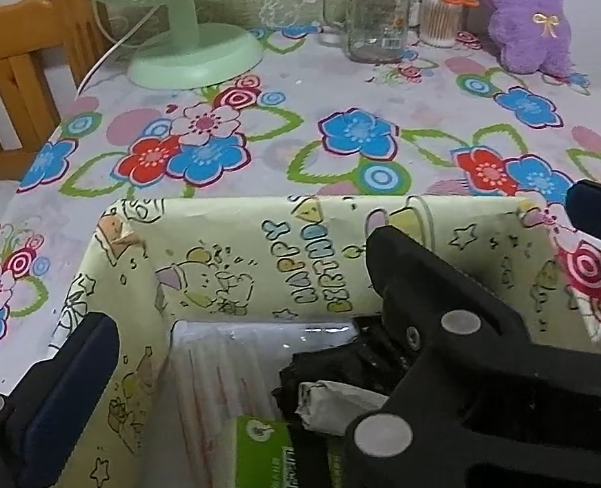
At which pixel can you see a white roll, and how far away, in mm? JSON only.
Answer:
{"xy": [329, 398], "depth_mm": 160}

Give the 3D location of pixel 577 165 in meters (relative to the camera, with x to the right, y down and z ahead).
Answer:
(0.274, -0.070, 0.349)

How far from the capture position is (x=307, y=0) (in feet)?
1.770

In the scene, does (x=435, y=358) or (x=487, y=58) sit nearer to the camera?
(x=435, y=358)

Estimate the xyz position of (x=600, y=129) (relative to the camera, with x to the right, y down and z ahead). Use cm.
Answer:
(35.6, -12.3, 39.6)

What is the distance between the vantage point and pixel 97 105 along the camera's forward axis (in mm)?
424

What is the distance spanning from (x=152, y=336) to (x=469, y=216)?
161 mm

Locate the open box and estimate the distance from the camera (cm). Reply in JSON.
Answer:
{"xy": [246, 215], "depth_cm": 17.5}

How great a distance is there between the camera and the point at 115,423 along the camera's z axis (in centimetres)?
15.3

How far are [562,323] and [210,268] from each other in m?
0.155

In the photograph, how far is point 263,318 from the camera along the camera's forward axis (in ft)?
0.736

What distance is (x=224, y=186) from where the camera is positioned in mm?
330

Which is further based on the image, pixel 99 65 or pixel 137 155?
pixel 99 65

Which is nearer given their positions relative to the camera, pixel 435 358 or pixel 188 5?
pixel 435 358

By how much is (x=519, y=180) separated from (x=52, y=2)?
627 mm

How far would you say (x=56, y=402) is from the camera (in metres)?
0.078

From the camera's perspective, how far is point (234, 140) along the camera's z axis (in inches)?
14.67

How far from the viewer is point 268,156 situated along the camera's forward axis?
0.356 meters

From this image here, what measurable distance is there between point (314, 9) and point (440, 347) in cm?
60.0
